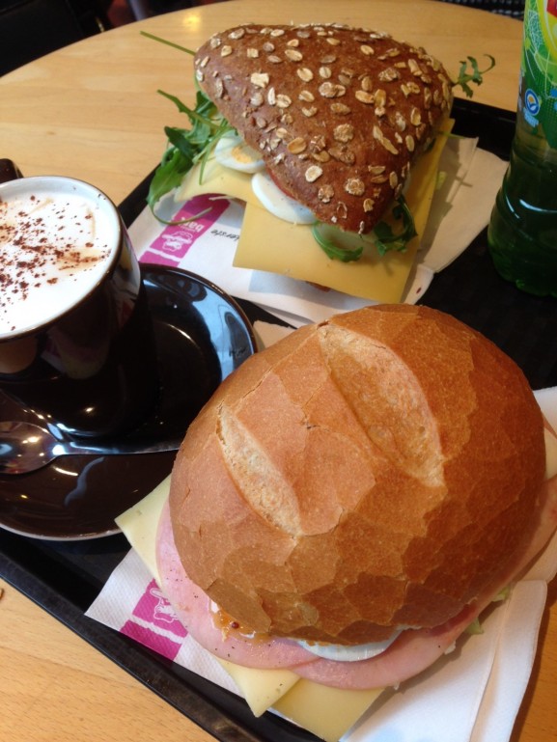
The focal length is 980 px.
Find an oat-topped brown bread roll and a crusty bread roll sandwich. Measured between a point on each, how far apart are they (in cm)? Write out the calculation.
Oat-topped brown bread roll: pixel (328, 111), depth ~ 40.7 cm
Crusty bread roll sandwich: pixel (318, 149), depth ~ 40.3 cm
Offset in the image plane ~ 1.7 cm
Depth offset = 40.7 - 40.3 = 0.4 cm
Total distance = sqrt(offset in the image plane**2 + depth offset**2) = sqrt(1.7**2 + 0.4**2) = 1.7 cm
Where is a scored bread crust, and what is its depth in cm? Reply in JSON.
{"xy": [361, 479], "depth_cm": 29.4}
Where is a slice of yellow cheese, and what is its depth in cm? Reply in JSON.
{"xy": [301, 243], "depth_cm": 42.2}
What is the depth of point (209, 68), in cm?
43.8
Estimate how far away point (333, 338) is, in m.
0.319
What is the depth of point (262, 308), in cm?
41.7
